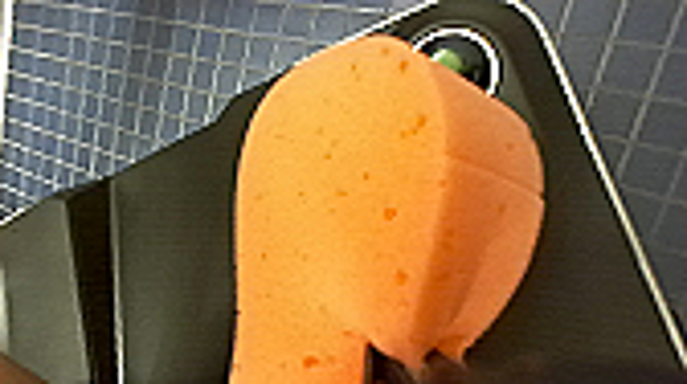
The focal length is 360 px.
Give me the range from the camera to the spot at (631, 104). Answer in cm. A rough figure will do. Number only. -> 40
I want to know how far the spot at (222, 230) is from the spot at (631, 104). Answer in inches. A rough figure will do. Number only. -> 18
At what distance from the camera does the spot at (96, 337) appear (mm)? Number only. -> 334
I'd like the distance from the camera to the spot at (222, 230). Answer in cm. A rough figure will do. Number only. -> 31
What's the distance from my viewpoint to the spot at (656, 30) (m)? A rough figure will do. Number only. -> 0.38
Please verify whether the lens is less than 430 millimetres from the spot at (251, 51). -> No
